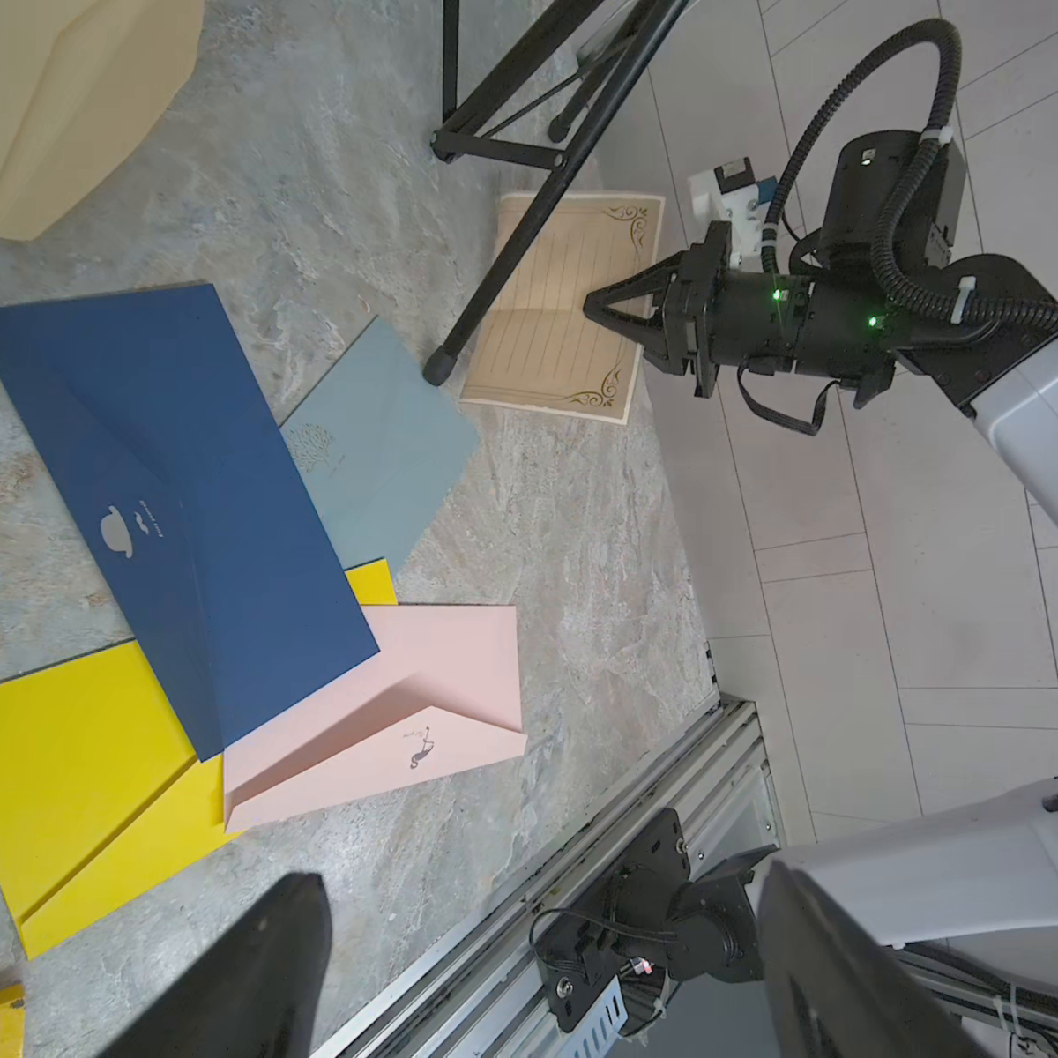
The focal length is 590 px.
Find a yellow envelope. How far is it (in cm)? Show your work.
Pixel: (87, 784)
Opposite edges: (51, 666), (139, 894)
Span in pixels = sqrt((139 - 51)^2 + (894 - 666)^2) = 244 px
Real span ≈ 10.9 cm
Depth = focal length * real span / span in pixels = 590 * 10.9 / 244 = 26.4 cm
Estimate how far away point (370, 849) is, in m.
0.37
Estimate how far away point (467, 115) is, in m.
0.42
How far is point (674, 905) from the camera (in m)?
0.47
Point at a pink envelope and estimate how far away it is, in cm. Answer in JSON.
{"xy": [416, 718], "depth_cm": 36.6}
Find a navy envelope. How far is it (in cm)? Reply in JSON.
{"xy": [128, 380], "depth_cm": 30.1}
